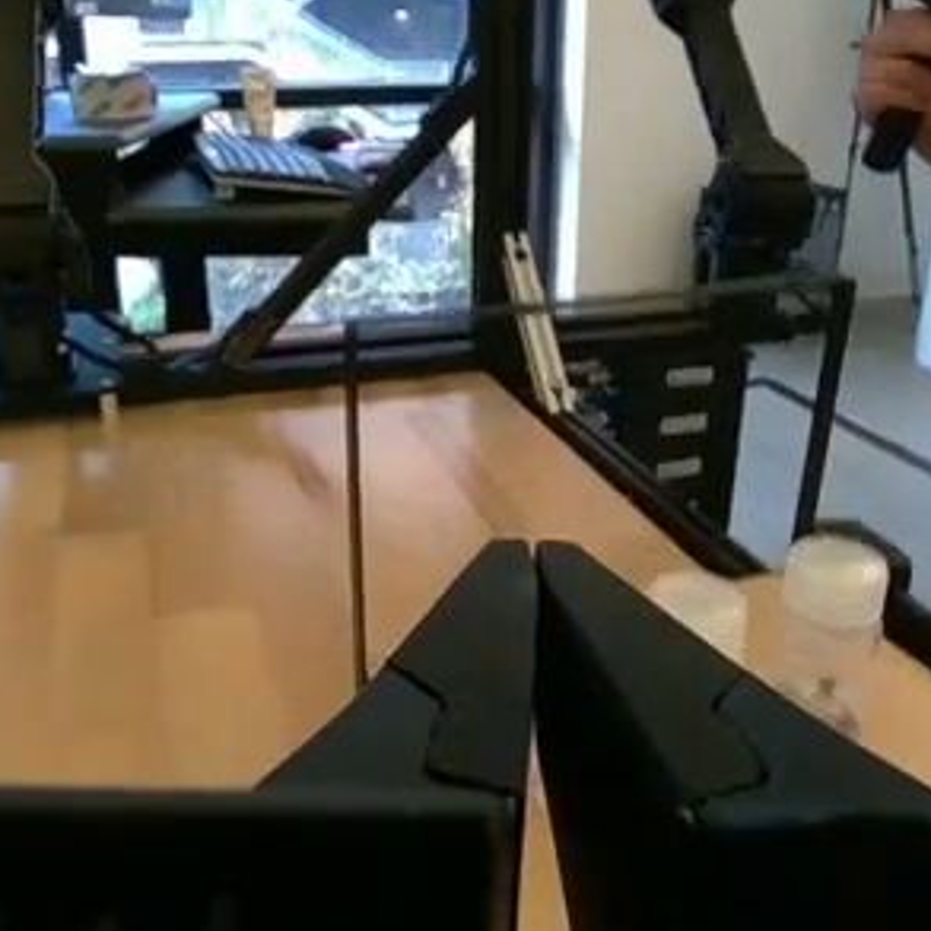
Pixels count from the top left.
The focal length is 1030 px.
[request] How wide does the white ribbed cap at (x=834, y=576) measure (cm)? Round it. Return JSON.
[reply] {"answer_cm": 3}
